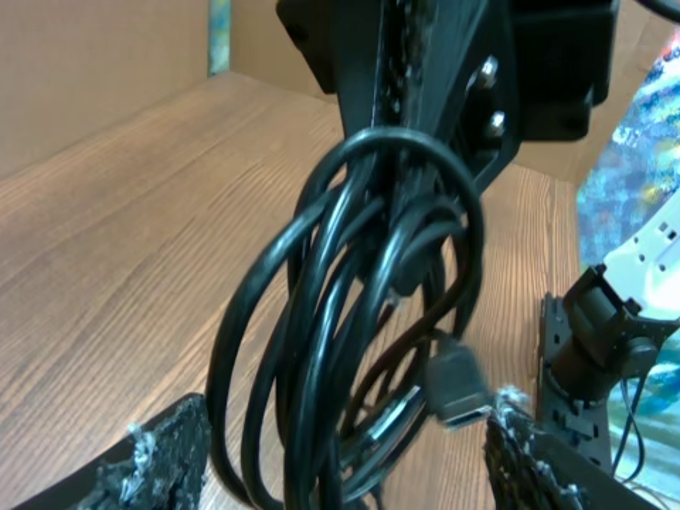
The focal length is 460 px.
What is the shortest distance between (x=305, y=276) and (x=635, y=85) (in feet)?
3.096

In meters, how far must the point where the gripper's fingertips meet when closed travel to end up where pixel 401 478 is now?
0.371

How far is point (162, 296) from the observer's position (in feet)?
1.750

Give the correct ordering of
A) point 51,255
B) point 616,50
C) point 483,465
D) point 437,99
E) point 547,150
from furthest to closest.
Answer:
point 547,150
point 616,50
point 51,255
point 483,465
point 437,99

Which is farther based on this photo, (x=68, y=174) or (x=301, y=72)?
(x=301, y=72)

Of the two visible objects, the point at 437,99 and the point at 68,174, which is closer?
the point at 437,99

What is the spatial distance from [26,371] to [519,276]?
0.610 meters

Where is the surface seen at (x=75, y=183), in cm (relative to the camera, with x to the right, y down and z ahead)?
(-37.5, -10.2, 66.5)

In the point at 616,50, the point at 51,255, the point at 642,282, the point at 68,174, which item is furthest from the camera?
the point at 616,50

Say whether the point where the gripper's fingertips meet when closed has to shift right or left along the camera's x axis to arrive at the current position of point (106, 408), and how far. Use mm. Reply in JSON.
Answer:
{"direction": "left", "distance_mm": 215}

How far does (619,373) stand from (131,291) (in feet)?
1.681

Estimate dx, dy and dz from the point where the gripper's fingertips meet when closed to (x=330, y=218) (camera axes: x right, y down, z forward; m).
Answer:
(-0.004, -0.041, 0.000)

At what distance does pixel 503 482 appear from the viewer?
3.36 inches

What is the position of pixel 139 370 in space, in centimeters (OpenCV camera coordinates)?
(-19.7, 11.4, 45.9)

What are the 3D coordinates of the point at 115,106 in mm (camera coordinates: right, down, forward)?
(-382, -252, 793)

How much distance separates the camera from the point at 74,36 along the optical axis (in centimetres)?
67.3

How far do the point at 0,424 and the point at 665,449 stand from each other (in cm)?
153.7

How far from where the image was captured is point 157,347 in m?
0.482

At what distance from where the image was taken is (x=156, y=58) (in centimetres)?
84.9

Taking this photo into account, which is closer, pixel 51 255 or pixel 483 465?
pixel 483 465

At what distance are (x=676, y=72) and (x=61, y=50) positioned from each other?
988mm

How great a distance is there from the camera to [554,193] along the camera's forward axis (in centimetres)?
88.6

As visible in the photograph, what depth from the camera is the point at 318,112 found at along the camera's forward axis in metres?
0.976

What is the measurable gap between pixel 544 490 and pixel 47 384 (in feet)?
1.580

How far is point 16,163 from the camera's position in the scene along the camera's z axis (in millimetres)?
658

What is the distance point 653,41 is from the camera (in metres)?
0.757

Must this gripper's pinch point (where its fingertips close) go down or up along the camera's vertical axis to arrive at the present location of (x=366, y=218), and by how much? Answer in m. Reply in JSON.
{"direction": "up", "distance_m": 0.042}
